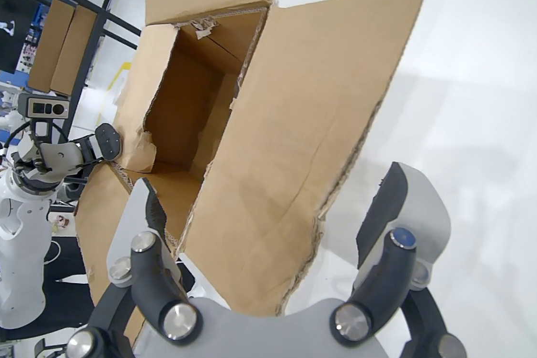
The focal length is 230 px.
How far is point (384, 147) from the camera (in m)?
0.27
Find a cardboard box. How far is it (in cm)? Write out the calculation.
Location: (59, 16)
Endpoints: (39, 42), (61, 49)
Size in pixels = sqrt((61 - 39)**2 + (49 - 42)**2) = 23 px
Actual size ~ 7.1 cm
Depth = focal length * actual size / size in pixels = 230 * 7.1 / 23 = 71.0 cm
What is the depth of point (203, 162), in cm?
48.1
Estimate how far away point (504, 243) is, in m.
0.19
